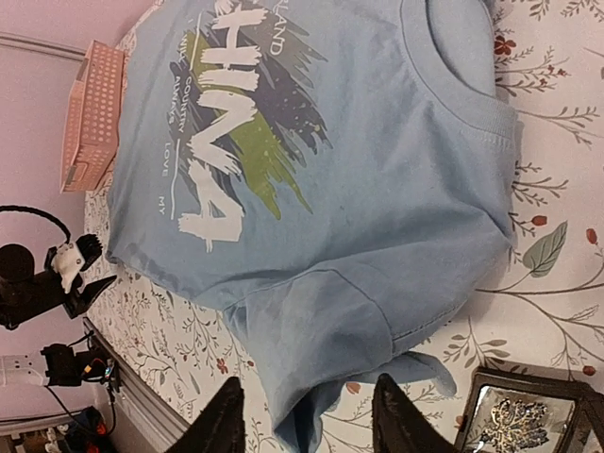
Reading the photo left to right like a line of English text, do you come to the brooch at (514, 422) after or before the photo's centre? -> After.
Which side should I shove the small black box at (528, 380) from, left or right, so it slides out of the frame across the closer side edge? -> Left.
